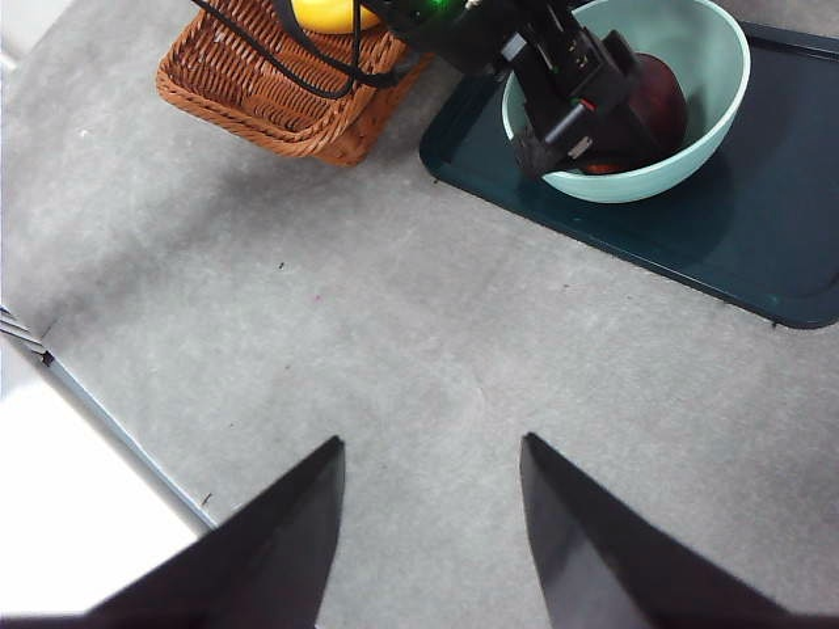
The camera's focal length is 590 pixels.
Operator: To bring the tray near (x=747, y=232) to the basket near (x=214, y=77), is the motion to the right or to the left in the image?
[A] right
[B] left
Robot: [B]
Operator: To end up at the teal bowl near (x=703, y=45), should the basket near (x=214, y=77) be nudged left or right?
[A] left
[B] right
Robot: [B]
Operator: Looking at the teal bowl near (x=703, y=45), would the basket near (x=214, y=77) have to come closer to the camera or go farther from it to end up there?
[A] farther
[B] closer
Robot: [B]
Operator: To get to the teal bowl near (x=703, y=45), what vertical direction in the photo does the tray near (x=747, y=232) need to move in?
[A] up
[B] down
Robot: [A]
Operator: does moving the basket near (x=214, y=77) to the tray near (x=747, y=232) mean bringing it closer to the camera or farther from the camera?
[A] farther
[B] closer
Robot: [B]
